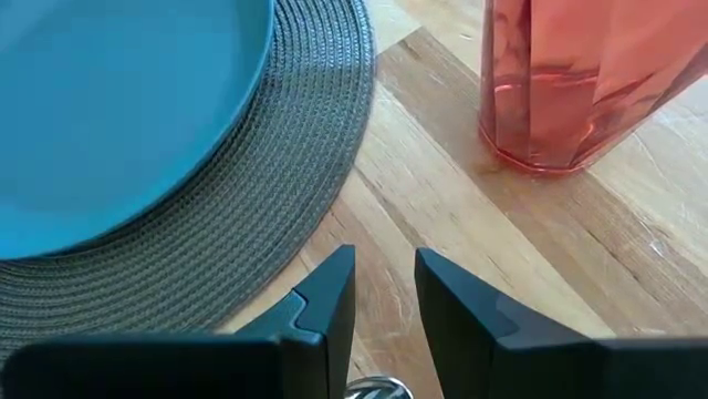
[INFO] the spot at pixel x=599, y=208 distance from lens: 0.161 metres
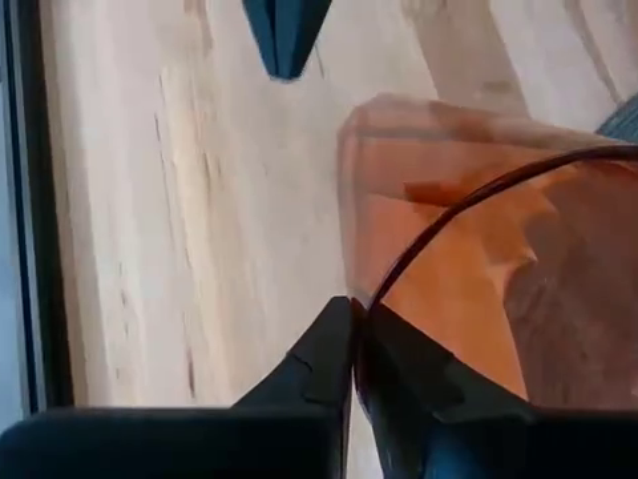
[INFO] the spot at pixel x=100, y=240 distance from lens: 0.293 metres
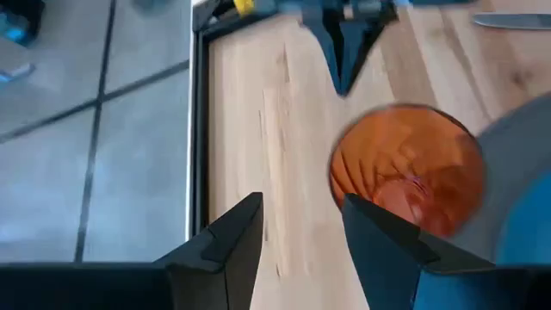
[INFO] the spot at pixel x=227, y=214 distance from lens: 0.084 metres
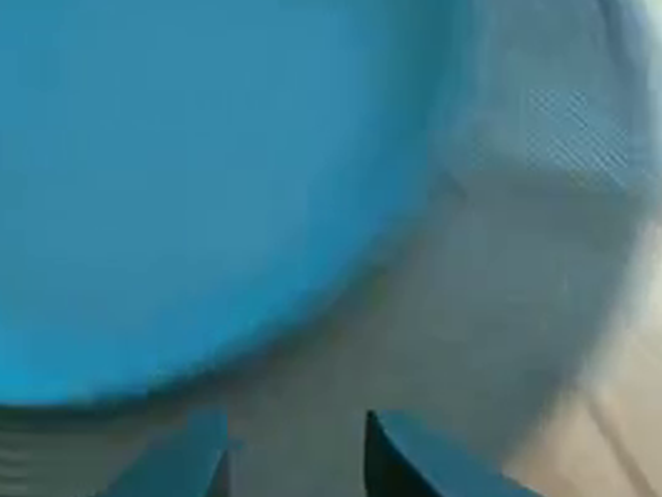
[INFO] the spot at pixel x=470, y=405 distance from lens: 0.219 metres
